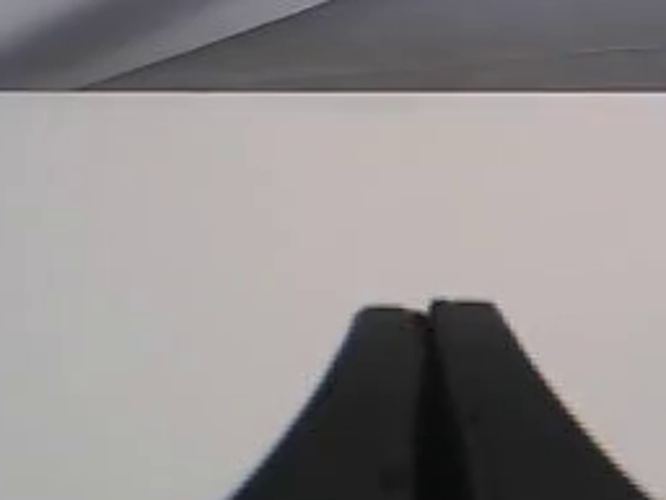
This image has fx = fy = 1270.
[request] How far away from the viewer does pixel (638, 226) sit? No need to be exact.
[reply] Approx. 57 centimetres
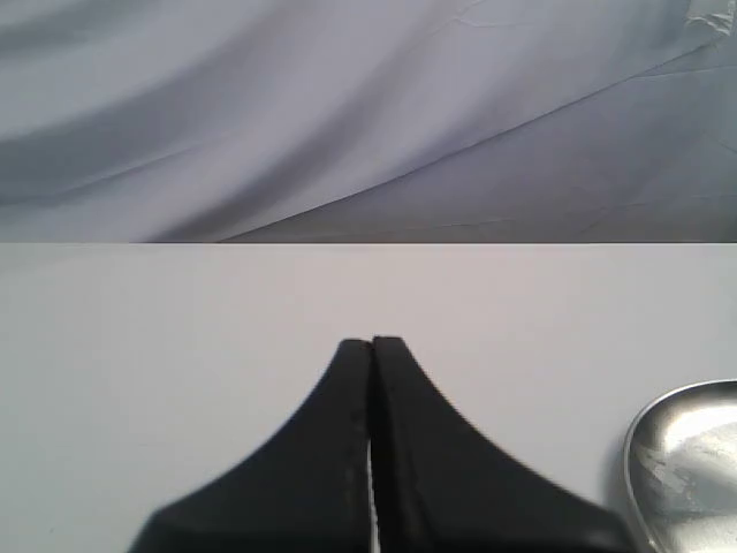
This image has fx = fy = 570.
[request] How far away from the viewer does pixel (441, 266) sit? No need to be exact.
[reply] Approx. 65 centimetres
